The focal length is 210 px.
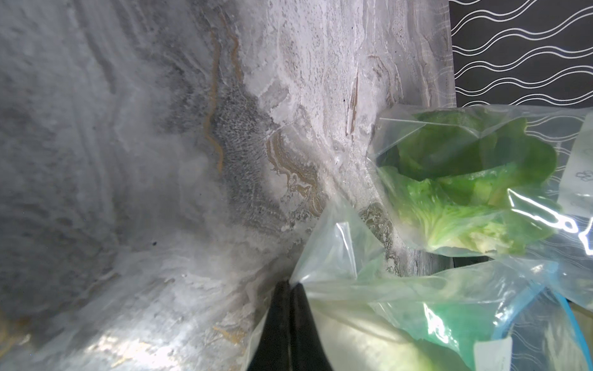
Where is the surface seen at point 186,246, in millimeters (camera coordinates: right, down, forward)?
(-54, 28, 104)

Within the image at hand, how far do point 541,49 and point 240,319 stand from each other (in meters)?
0.534

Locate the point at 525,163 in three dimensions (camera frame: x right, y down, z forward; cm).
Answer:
(16.7, -1.5, 15.8)

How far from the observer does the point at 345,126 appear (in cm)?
17.9

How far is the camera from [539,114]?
0.165 metres

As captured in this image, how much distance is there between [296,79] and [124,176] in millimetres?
105

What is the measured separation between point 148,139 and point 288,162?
0.078 metres

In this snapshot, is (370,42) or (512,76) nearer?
(370,42)

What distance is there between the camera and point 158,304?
9.9 centimetres

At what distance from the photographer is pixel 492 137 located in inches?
6.64

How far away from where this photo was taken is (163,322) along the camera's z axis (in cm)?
10.2

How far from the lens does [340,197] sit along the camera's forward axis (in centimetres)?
18.9

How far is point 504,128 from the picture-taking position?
0.168m

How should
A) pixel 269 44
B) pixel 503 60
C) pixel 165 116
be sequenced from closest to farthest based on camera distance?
1. pixel 165 116
2. pixel 269 44
3. pixel 503 60

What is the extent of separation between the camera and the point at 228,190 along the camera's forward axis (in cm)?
11.4

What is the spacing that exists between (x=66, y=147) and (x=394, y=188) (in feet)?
0.741

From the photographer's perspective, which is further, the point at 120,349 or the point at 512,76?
the point at 512,76
